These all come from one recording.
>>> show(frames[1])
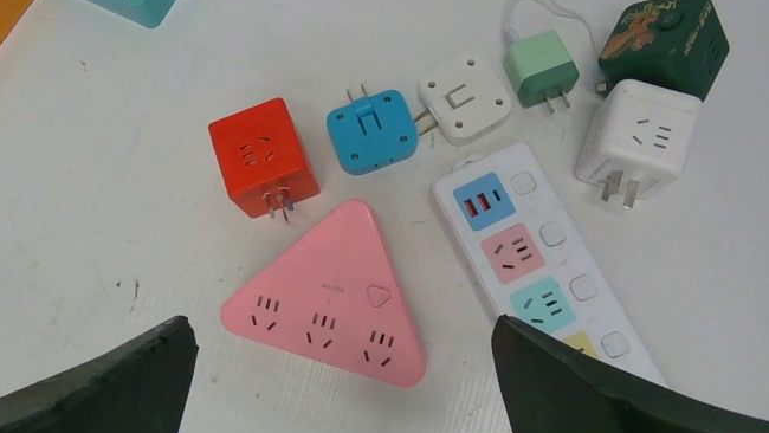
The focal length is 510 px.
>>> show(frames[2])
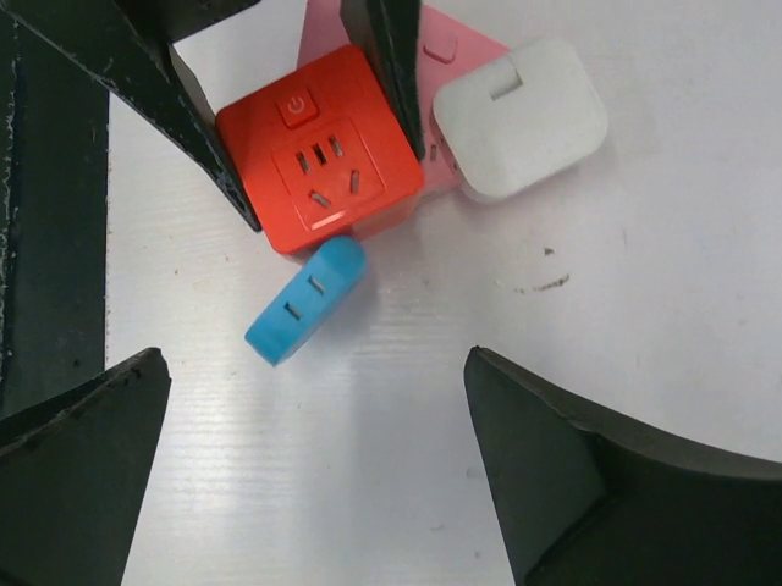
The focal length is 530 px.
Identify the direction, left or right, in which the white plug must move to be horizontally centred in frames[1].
Left.

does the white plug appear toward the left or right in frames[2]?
Right.

